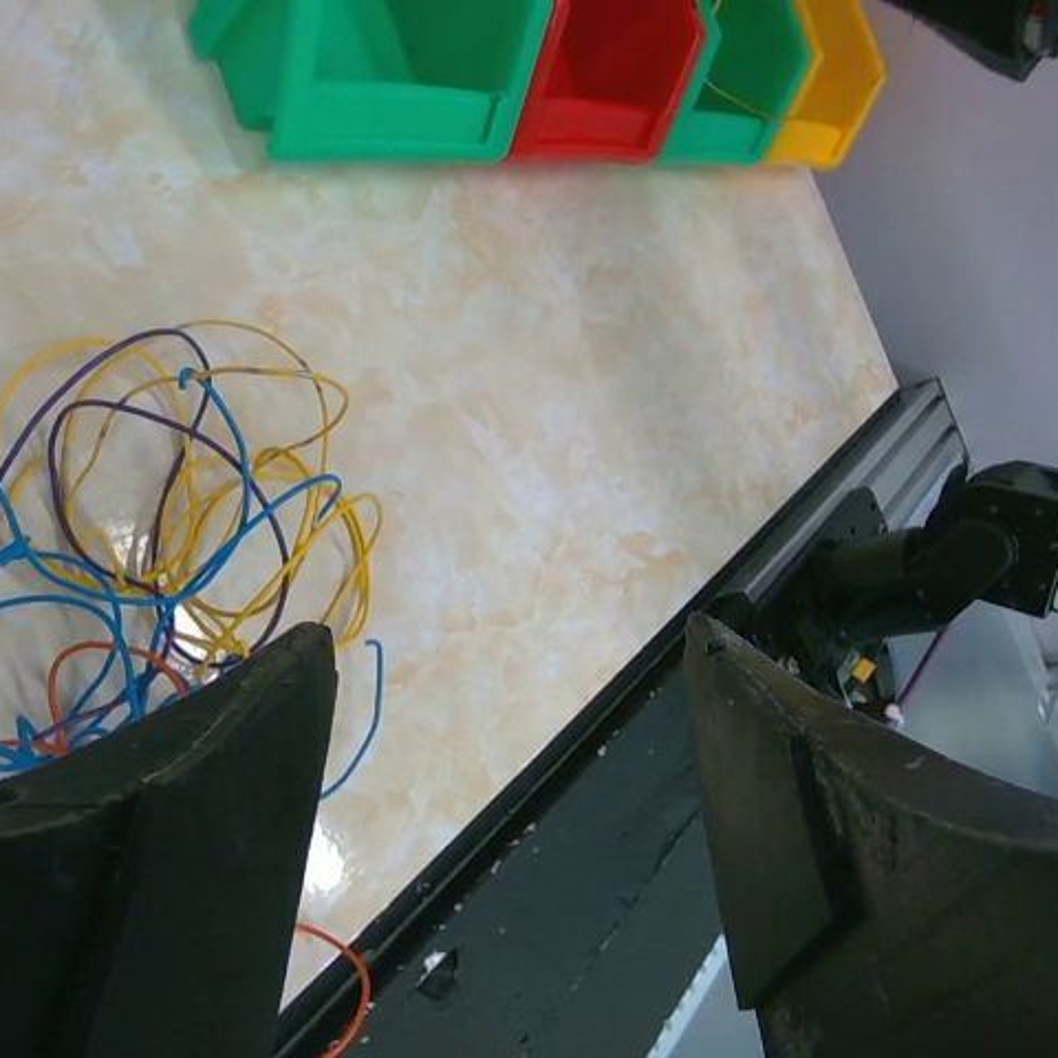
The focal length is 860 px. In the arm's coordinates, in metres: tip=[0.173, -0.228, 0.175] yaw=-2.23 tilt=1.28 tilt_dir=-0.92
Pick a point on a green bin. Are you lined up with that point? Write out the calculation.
Green bin: at (276, 54)
Where the gripper would land if it went straight down: (168, 714)
Error right in the image ≈ -0.007 m, ignoring height (the point only appears right of the landing spot because of the viewpoint)
Error up in the image ≈ 0.220 m
Image right, in the arm's axes = (cos(yaw), sin(yaw)) = (cos(-2.23), sin(-2.23)) = (-0.612, -0.790)
Image up, in the arm's axes = (-sin(yaw), cos(yaw)) = (0.790, -0.612)
Move = error right × image right + error up × image up = -0.007 × (-0.612, -0.790) + 0.220 × (0.790, -0.612) = (0.178, -0.129) m
Goal = tip + move = (0.173, -0.228) + (0.178, -0.129) = (0.351, -0.357) m
Distance to move = √(0.178² + (-0.129)²) = 0.220 m
Lined up (within 0.02 m)? 0.220 ≥ 0.02, so no
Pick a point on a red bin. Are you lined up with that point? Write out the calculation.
Red bin: at (618, 60)
Where the gripper would land if it went straight down: (168, 714)
Error right in the image ≈ 0.180 m
Error up in the image ≈ 0.348 m
Image right, in the arm's axes = (cos(yaw), sin(yaw)) = (cos(-2.23), sin(-2.23)) = (-0.612, -0.790)
Image up, in the arm's axes = (-sin(yaw), cos(yaw)) = (0.790, -0.612)
Move = error right × image right + error up × image up = 0.180 × (-0.612, -0.790) + 0.348 × (0.790, -0.612) = (0.165, -0.355) m
Goal = tip + move = (0.173, -0.228) + (0.165, -0.355) = (0.338, -0.583) m
Distance to move = √(0.165² + (-0.355)²) = 0.391 m
Lined up (within 0.02 m)? 0.391 ≥ 0.02, so no
